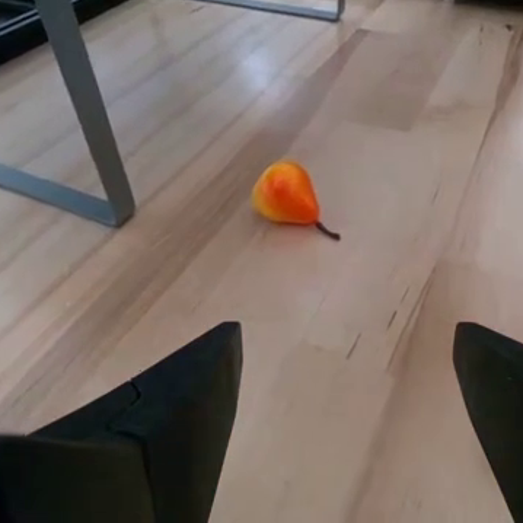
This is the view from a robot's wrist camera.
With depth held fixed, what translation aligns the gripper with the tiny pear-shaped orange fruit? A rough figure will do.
Left by 22 mm / up by 8 mm.
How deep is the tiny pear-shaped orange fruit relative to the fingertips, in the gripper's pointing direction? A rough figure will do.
140 mm.
